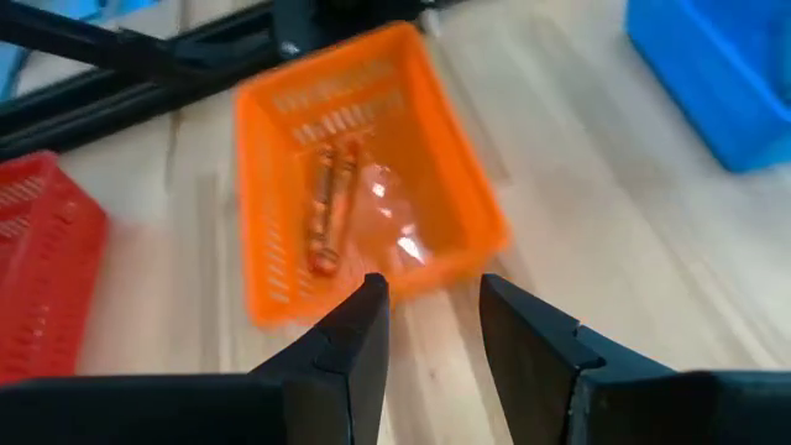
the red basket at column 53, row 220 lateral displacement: Left 8.8 in
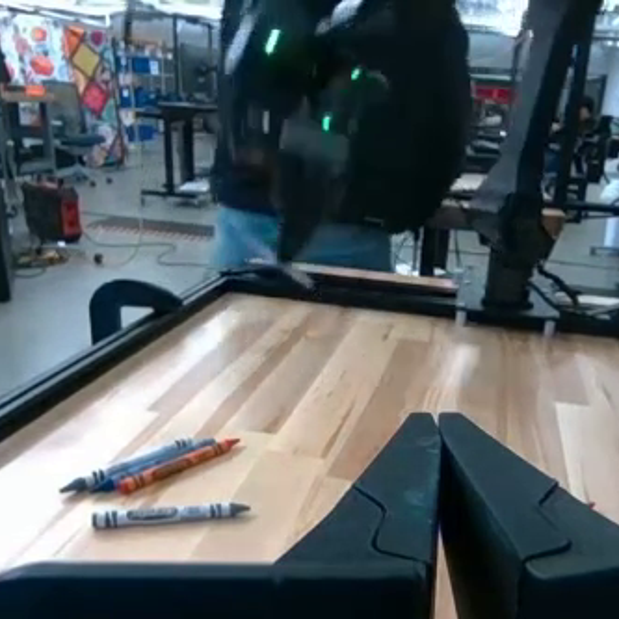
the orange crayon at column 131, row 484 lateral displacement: Left 7.0 in
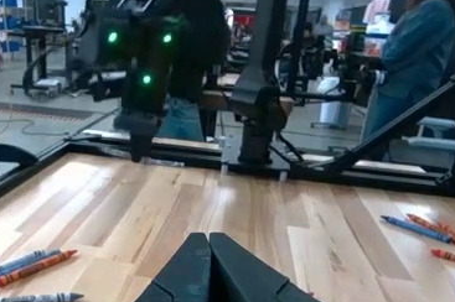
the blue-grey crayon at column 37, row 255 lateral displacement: Left 6.3 in
